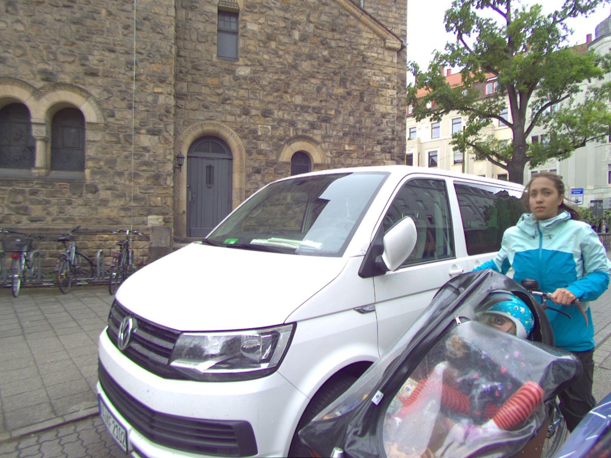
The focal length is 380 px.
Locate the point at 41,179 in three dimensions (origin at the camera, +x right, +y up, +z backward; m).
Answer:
(-5.67, 1.01, -8.01)

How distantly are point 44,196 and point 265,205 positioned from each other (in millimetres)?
7162

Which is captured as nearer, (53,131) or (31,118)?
(31,118)

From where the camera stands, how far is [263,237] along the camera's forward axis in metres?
2.84

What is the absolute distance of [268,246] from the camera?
2307 mm

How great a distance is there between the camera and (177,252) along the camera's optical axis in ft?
8.94

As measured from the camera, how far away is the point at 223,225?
10.6ft

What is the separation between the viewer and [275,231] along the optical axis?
9.71 feet

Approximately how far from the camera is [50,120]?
839cm

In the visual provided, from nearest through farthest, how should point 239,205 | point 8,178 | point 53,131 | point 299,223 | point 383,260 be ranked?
point 383,260 → point 239,205 → point 299,223 → point 8,178 → point 53,131

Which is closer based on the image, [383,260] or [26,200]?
[383,260]

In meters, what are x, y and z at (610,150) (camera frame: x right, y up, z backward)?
(27.77, 6.87, -35.06)

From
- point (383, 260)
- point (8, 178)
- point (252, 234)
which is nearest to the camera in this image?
point (252, 234)

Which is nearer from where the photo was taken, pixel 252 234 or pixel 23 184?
pixel 252 234

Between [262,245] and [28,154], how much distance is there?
8533 millimetres

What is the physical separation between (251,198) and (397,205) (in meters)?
1.50

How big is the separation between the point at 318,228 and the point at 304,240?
0.34 m

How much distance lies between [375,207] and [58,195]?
27.0ft

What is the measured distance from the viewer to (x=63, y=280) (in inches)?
286

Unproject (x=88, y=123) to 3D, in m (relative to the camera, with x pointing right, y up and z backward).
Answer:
(-4.79, 2.24, -8.24)

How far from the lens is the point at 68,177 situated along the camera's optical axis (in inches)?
324

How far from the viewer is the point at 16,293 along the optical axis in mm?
6315

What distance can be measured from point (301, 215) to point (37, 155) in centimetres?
715
